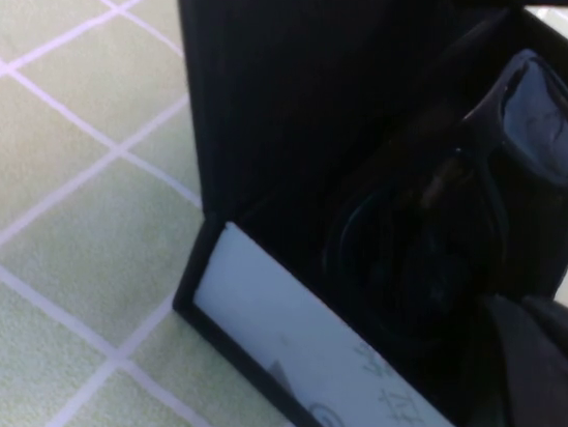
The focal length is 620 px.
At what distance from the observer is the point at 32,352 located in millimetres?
136

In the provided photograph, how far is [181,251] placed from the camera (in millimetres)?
165

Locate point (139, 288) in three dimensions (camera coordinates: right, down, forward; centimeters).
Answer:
(-3.6, 1.9, 15.4)

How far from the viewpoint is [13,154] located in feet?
0.55

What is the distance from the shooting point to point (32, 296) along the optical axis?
0.473 ft

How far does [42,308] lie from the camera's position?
0.470 ft

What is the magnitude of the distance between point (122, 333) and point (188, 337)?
0.02 metres

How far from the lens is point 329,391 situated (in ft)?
0.43

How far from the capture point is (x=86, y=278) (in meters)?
0.15

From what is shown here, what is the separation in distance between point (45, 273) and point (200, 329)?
0.129ft

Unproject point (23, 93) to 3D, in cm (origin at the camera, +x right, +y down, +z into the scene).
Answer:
(-7.5, -3.5, 18.0)

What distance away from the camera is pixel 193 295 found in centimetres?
14.7

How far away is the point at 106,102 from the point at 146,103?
0.01 m

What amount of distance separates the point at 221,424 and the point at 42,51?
0.414 feet

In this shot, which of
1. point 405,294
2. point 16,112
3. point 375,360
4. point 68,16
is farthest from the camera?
point 68,16

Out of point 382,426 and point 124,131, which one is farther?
point 124,131

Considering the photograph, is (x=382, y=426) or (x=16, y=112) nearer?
(x=382, y=426)

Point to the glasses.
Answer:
(482, 197)
